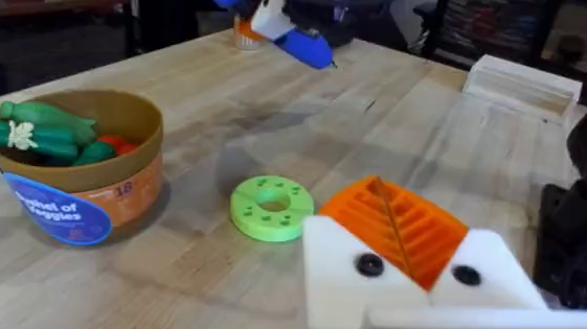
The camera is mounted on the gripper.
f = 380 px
* **point (x=472, y=203) distance from viewpoint:** 47.9 cm
* **range to point (x=200, y=144):** 50.8 cm
* **point (x=201, y=191)-to-point (x=189, y=71) depth gap:** 26.9 cm
* **camera depth of point (x=130, y=115):** 39.7 cm
